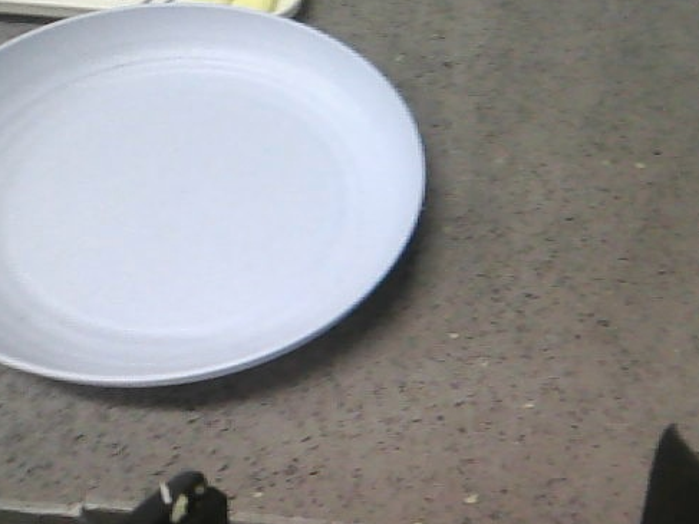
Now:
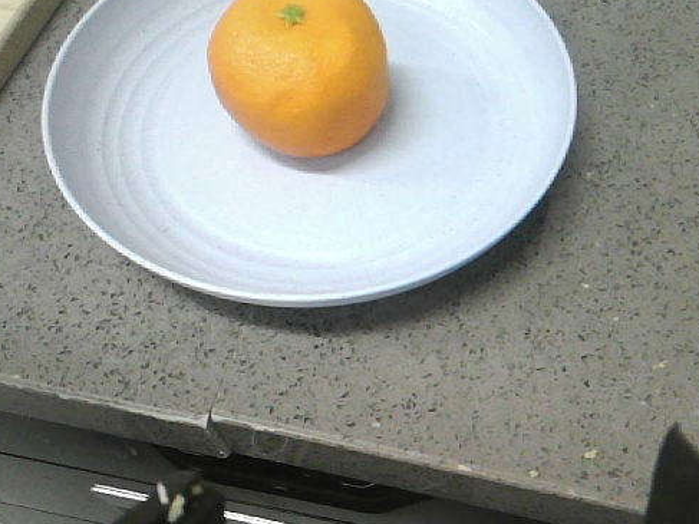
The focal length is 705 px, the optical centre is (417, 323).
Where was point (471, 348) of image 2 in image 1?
[348, 406]
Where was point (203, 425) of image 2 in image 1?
[76, 515]
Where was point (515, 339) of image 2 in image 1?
[391, 393]
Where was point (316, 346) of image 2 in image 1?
[190, 421]
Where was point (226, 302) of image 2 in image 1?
[90, 387]
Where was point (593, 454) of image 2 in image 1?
[474, 499]
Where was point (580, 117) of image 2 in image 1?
[433, 175]
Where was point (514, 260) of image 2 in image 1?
[385, 316]
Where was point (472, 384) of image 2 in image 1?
[352, 442]
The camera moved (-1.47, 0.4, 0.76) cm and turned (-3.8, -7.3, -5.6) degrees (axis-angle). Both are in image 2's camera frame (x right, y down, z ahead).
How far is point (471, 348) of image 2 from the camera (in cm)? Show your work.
In image 1: (348, 406)
Lens distortion: small
With the camera's turn undone = (348, 406) rotated by (3.8, 7.3, 5.6) degrees = (433, 356)
Disparity in x = 433 - 471 = -38 px
Pixels from centre = 433 - 417 = 16 px
Depth = (focal length * move right - pixels from centre * move ahead) / disparity = (705 * (-1.47) - 16 * 0.76) / (-38) = (-1036.35 - 12.16) / (-38) = -1048.51 / (-38) = 27.6 cm
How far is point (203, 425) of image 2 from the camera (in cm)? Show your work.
In image 1: (76, 515)
Lens distortion: small
With the camera's turn undone = (76, 515) rotated by (3.8, 7.3, 5.6) degrees = (171, 430)
Disparity in x = 171 - 203 = -32 px
Pixels from centre = 171 - 417 = -246 px
Depth = (focal length * move right - pixels from centre * move ahead) / disparity = (705 * (-1.47) - (-246) * 0.76) / (-32) = (-1036.35 - (-186.96)) / (-32) = -849.39 / (-32) = 26.5 cm
